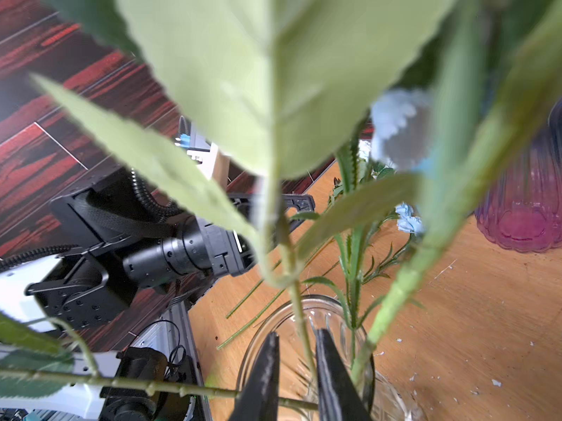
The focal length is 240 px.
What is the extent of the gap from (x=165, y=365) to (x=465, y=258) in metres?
0.494

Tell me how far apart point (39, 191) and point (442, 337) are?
0.762m

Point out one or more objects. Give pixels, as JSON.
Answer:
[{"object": "thick green stem", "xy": [295, 292]}]

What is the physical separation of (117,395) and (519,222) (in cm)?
58.4

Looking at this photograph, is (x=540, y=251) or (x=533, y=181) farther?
(x=540, y=251)

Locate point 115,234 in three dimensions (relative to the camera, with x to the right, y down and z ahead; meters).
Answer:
(-0.160, 0.021, 0.236)

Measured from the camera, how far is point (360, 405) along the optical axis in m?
0.062

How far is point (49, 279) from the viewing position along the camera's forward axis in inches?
9.85

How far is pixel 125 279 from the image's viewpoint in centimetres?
25.9

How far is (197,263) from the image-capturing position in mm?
249

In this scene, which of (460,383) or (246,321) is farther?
(246,321)

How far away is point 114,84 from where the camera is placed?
52.7 cm

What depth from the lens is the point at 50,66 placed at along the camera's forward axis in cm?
47.7

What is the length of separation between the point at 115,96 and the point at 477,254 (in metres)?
0.744

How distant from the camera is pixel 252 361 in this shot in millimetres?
79

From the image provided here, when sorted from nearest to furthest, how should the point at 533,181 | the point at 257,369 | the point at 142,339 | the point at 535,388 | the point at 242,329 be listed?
the point at 257,369 → the point at 535,388 → the point at 533,181 → the point at 242,329 → the point at 142,339

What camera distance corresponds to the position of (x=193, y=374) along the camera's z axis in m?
0.467

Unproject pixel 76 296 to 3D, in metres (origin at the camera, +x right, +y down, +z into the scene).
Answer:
(-0.205, 0.081, 0.247)
